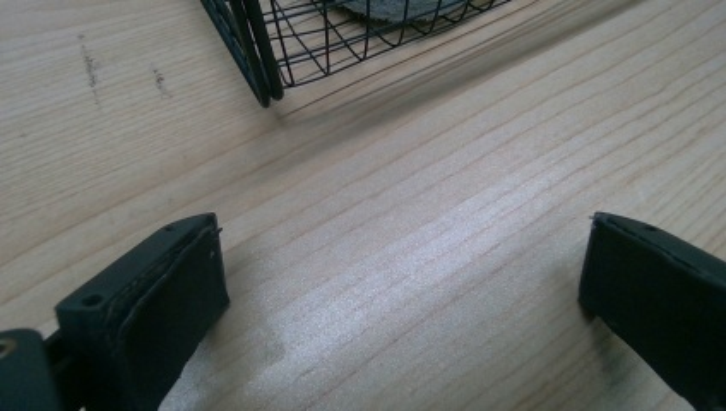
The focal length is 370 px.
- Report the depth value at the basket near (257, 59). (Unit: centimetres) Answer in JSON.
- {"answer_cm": 10.2}
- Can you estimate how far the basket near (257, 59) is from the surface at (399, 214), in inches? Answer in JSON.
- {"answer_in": 2.3}
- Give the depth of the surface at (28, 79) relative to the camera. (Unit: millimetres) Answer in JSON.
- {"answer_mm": 131}
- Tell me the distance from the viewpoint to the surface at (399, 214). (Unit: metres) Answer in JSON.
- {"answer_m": 0.109}
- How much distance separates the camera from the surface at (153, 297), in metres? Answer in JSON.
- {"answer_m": 0.062}
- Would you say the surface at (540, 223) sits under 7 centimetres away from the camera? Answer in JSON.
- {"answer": false}
